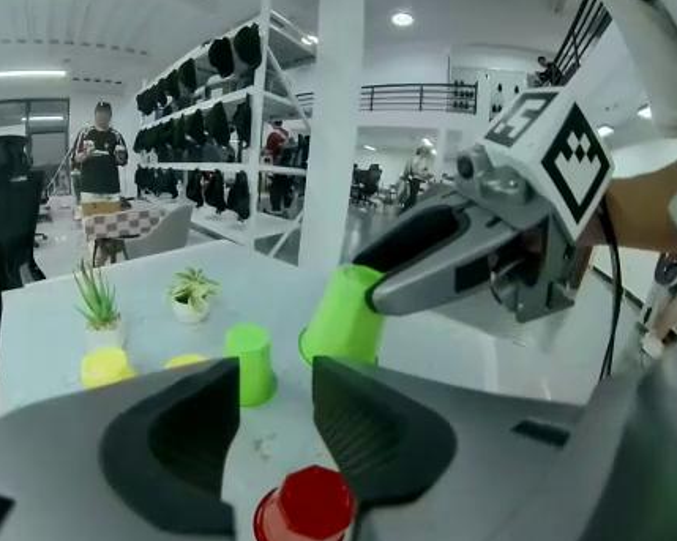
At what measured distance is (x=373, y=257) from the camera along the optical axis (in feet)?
0.712

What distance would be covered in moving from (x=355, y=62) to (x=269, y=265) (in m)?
1.474

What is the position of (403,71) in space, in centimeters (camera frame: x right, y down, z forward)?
(204.5, -517.7, 524.2)

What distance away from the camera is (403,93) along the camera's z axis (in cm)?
561.5

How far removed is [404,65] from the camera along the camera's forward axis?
202.29 inches

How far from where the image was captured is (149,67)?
2286 millimetres

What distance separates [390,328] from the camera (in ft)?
1.483

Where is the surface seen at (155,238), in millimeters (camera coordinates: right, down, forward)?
(-935, -149, 982)

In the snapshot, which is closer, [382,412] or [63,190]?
[382,412]

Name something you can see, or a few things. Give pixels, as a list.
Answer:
- red cup [305, 516]

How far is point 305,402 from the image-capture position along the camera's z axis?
0.883 ft

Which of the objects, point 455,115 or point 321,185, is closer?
point 321,185

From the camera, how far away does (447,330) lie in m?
0.475

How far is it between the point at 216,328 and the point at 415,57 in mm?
7689

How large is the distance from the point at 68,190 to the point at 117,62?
9.824 ft

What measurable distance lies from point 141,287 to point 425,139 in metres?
6.929

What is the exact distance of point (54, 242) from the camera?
176.8 cm

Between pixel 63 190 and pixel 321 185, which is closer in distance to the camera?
pixel 321 185
